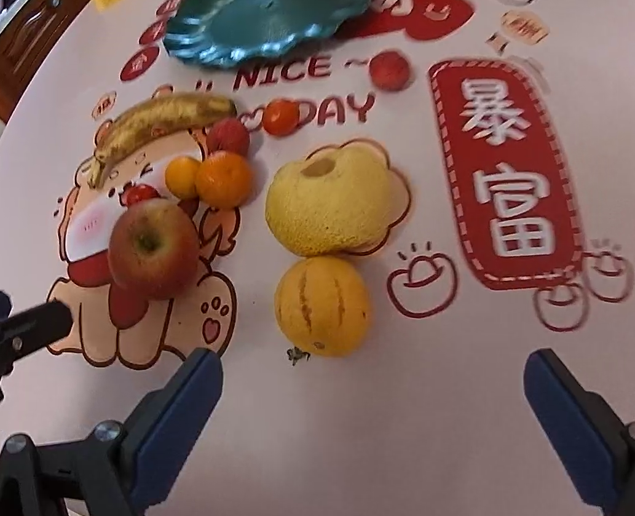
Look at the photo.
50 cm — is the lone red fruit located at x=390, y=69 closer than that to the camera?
yep
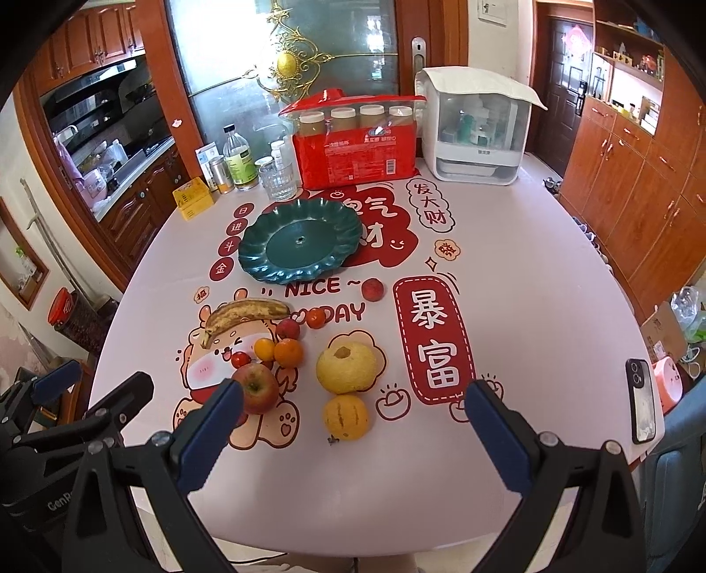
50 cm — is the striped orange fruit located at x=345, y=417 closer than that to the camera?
yep
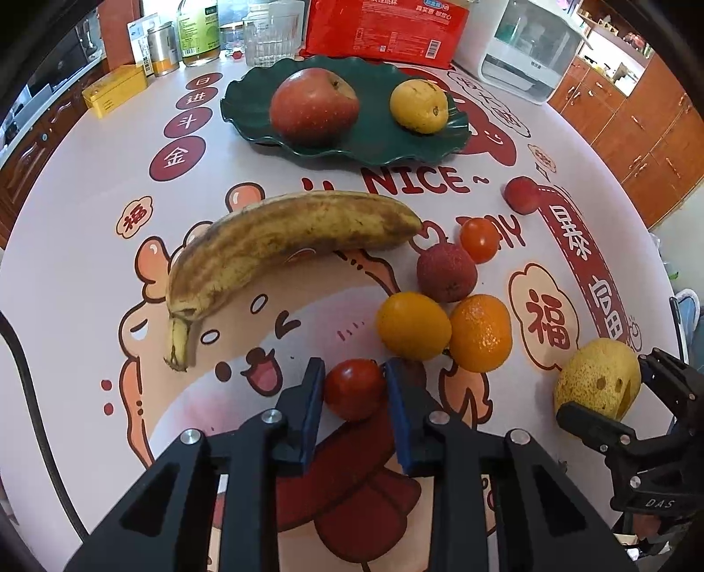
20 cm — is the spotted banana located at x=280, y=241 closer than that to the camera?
yep
